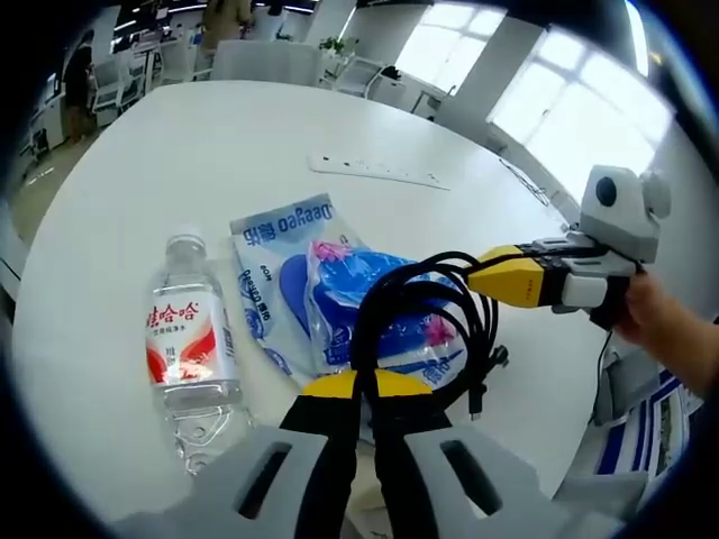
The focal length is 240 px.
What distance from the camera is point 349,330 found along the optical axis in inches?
6.17

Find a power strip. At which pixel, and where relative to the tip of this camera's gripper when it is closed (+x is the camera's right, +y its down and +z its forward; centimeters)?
[376, 172], offset (2.0, -20.8, 24.6)

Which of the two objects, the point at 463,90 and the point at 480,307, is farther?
the point at 463,90

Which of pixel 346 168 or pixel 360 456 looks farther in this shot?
pixel 346 168

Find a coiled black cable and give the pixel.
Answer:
[421,303]

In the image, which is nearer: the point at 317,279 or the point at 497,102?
the point at 317,279

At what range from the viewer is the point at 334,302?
152 millimetres

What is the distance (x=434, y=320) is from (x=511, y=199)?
0.71 meters

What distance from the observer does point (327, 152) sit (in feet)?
1.16

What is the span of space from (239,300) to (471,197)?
50.4 cm

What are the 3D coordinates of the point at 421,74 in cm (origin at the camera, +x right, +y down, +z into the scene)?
(89.5, -310.4, 279.7)

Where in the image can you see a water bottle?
(189,354)

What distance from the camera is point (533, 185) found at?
131.4cm

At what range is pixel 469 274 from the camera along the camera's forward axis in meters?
0.14

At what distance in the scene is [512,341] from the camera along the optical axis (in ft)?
0.84

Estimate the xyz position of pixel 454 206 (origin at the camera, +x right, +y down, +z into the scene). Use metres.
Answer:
(0.166, -0.116, 0.414)

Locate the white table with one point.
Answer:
(169, 146)

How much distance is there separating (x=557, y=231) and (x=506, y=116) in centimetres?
205.5

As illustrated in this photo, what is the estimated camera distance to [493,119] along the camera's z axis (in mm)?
2108

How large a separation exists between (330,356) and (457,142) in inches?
41.02

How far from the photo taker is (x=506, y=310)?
0.949 feet
